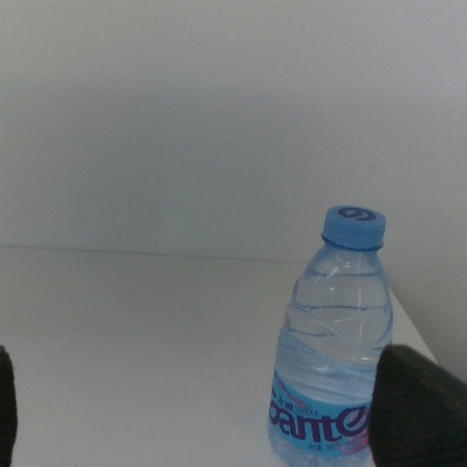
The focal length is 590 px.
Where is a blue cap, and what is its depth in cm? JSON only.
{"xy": [354, 225], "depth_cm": 30.8}
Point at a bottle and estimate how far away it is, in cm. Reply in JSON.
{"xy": [335, 336], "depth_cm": 32.4}
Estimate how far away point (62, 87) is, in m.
0.588
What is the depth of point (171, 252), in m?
0.653
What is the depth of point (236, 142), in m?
0.600
